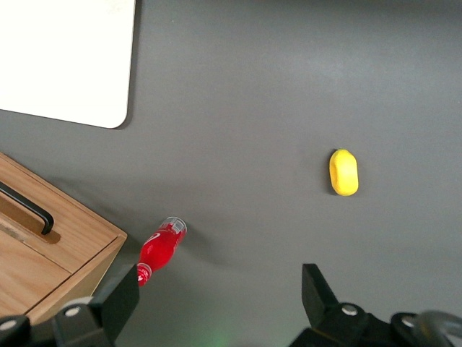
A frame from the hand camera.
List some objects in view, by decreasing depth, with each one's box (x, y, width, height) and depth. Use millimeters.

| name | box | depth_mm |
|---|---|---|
| white board | [0, 0, 135, 128] | 517 |
| yellow computer mouse | [329, 148, 30, 48] | 479 |
| red soda bottle | [137, 217, 50, 69] | 464 |
| wooden drawer cabinet | [0, 153, 126, 170] | 396 |

